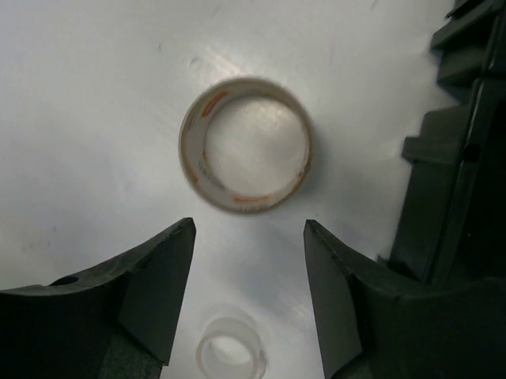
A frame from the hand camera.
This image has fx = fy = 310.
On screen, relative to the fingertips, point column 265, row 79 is higher.
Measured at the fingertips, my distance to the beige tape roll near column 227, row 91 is 9.1cm.
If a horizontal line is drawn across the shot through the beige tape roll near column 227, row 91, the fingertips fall below it.
